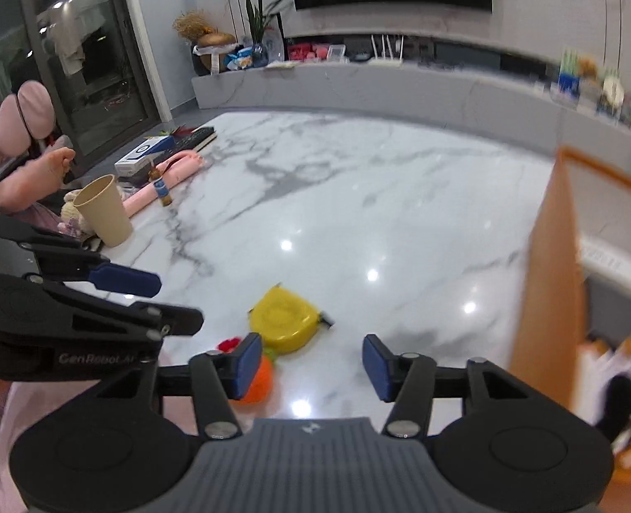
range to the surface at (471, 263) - 29.3cm
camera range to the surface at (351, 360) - 24.4cm
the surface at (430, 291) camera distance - 27.8cm
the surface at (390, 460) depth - 4.5cm
